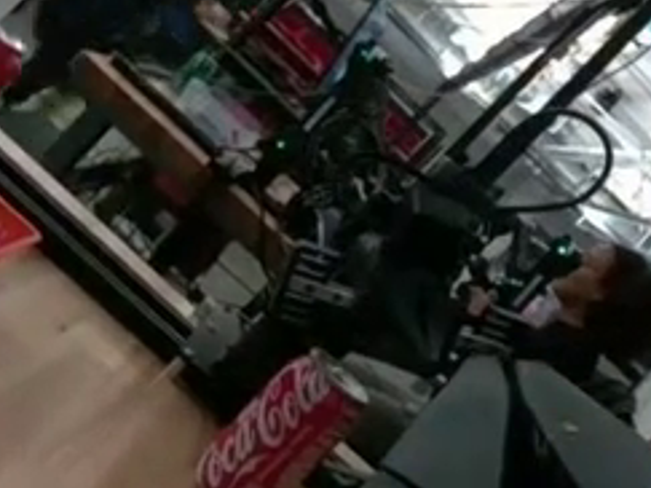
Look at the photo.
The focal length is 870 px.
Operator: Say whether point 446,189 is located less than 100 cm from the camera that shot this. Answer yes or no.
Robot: yes
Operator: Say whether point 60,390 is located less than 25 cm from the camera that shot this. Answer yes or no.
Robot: no
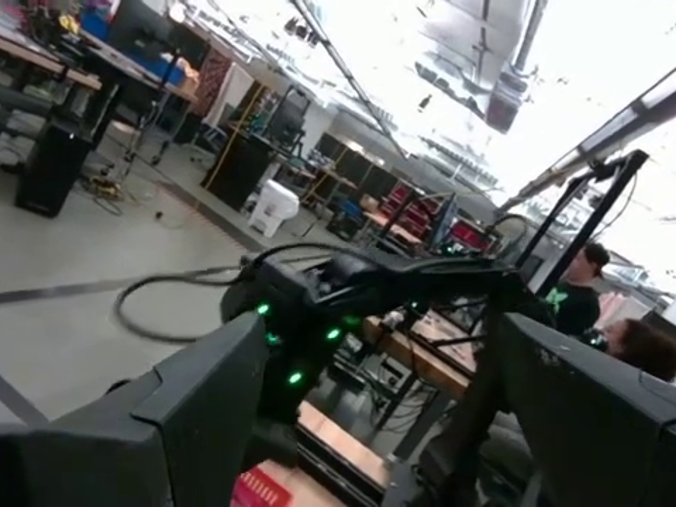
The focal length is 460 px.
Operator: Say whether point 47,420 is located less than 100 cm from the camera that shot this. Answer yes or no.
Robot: no
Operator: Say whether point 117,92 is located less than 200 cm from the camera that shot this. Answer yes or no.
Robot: no
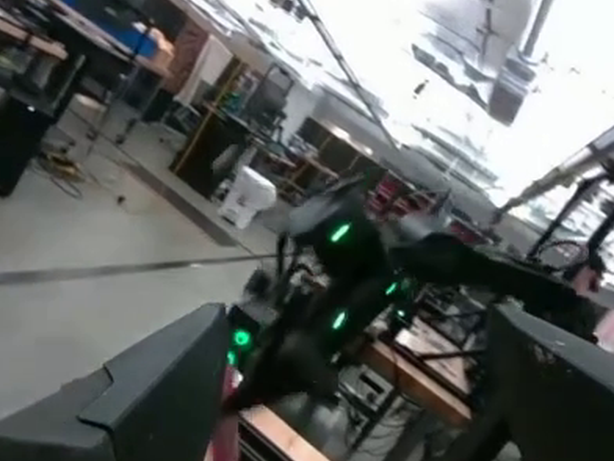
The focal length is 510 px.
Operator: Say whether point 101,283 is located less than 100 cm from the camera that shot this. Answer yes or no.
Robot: no
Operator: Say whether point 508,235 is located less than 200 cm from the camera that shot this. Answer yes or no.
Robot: no
